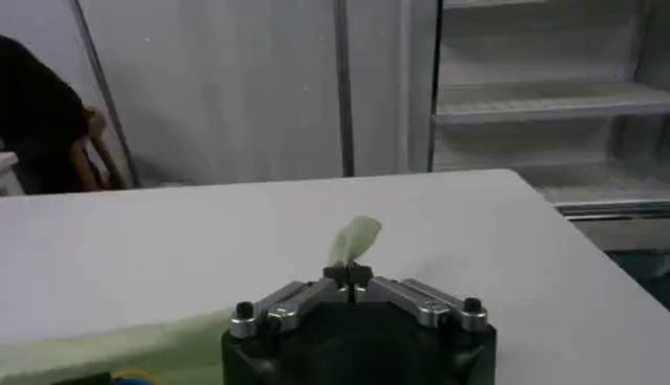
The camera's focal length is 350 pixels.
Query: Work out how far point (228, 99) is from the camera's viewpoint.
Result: 1.805 metres
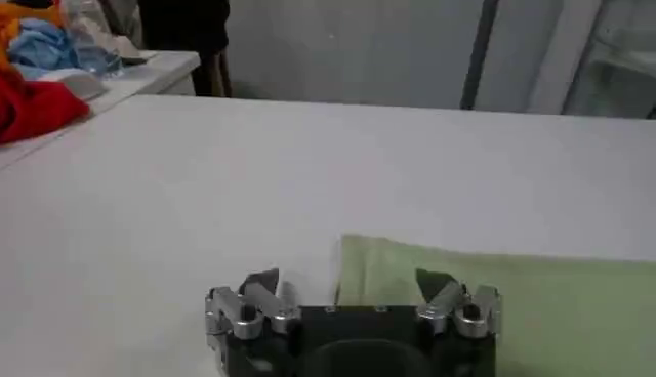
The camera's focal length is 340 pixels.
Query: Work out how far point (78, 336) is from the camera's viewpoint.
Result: 0.197 metres
